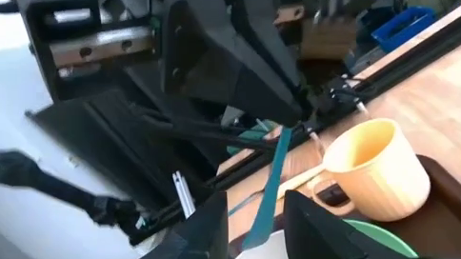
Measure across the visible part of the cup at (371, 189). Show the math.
True size ≈ 10.9 cm
Endpoints: (340, 135), (389, 220)
Apparent size = √((389 - 340)² + (220 - 135)²) = 98 px
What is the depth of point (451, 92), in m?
0.461
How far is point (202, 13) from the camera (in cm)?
14.6
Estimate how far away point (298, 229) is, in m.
0.085
